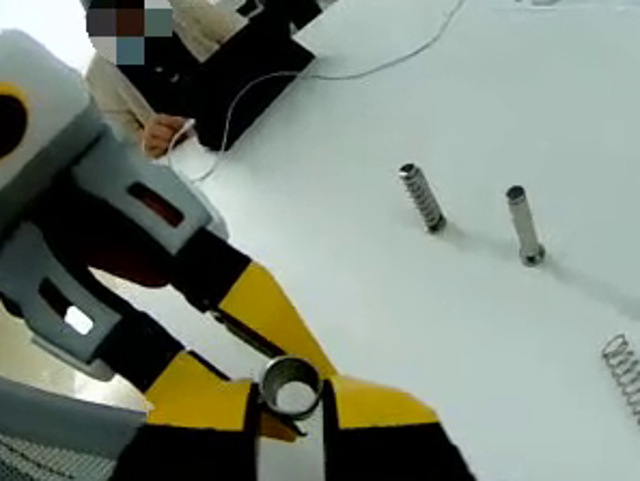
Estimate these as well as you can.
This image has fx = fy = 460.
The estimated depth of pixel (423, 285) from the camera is 29 cm.
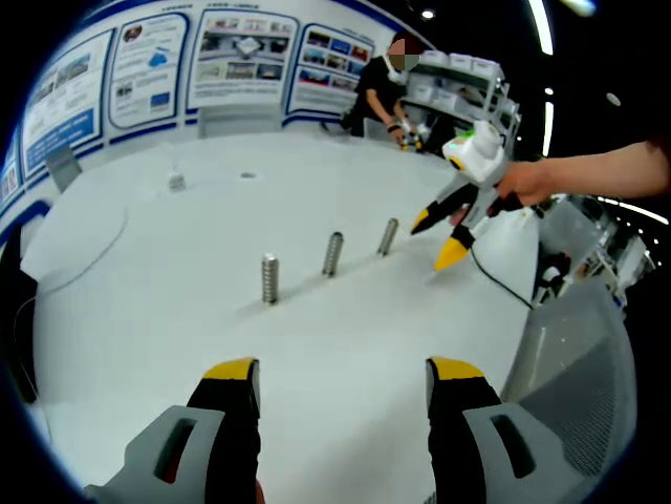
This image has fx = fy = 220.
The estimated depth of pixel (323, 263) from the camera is 28 cm.
